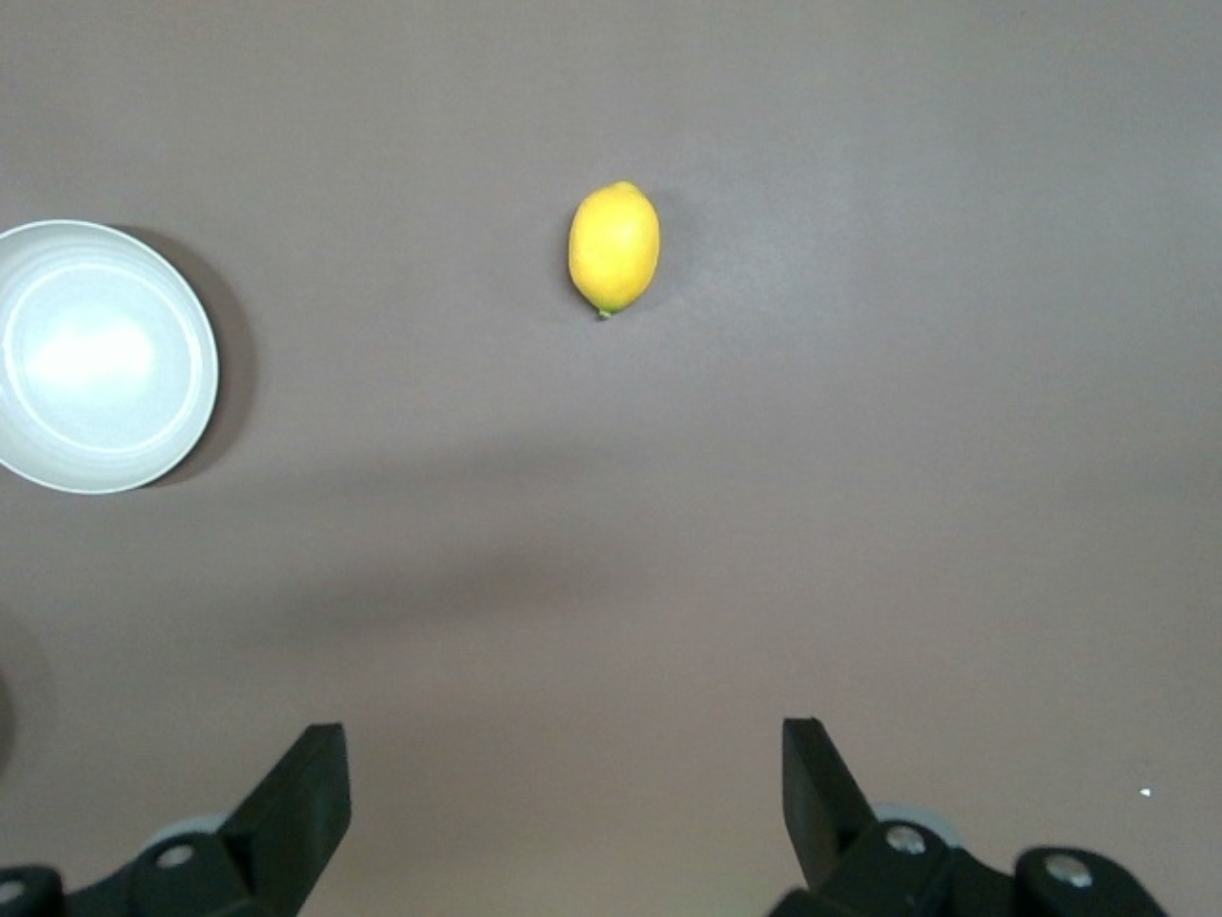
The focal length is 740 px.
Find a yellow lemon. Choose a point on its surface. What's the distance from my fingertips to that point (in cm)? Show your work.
Where the fingertips would meet: at (566, 730), depth ≈ 16.4 cm
Yellow lemon: at (611, 247), depth ≈ 50.4 cm
Forward = object depth - fingertip depth = 50.4 - 16.4 = 34.0 cm
Right of the fingertips ≈ 0.8 cm
Down from the fingertips ≈ -20.6 cm
Total distance = √(forward² + right² + down²) = √(34.0² + 0.8² + (-20.6)²) = 39.8 cm
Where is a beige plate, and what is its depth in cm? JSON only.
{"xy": [96, 356], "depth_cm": 54.7}
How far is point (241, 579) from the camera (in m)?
0.584
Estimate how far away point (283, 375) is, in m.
0.561
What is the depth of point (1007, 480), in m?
0.588
